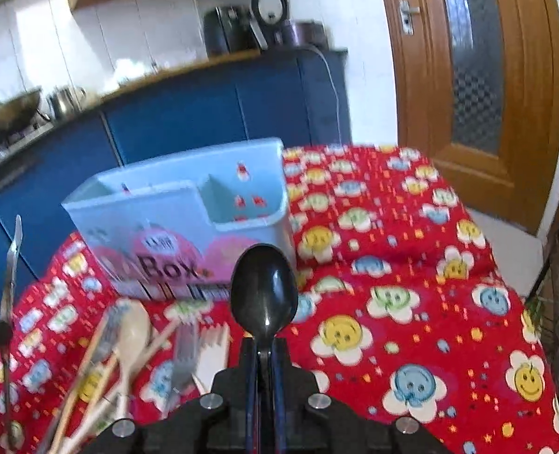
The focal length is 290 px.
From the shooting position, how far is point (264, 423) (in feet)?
0.281

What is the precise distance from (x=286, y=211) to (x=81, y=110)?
701mm

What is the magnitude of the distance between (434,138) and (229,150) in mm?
1378

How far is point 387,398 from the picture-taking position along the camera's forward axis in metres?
0.135

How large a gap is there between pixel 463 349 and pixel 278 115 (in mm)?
1129

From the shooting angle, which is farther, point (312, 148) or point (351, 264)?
point (312, 148)

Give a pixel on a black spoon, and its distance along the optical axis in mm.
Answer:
[264,288], 130 mm

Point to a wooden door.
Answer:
[474,53]

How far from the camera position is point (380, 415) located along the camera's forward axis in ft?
0.418

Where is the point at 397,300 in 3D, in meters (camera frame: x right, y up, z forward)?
(0.088, -0.052, 0.194)

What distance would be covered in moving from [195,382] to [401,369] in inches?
5.20

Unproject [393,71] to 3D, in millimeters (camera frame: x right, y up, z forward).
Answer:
(580, 811, 1224)

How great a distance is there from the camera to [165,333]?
7.70 inches

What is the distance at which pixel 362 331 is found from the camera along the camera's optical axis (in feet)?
0.591

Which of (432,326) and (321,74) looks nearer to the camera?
(432,326)

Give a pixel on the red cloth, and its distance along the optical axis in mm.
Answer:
[400,322], 180 mm

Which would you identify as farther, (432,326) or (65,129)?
(65,129)

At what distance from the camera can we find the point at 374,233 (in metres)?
0.268

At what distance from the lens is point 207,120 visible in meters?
0.892

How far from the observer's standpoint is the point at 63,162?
579 millimetres
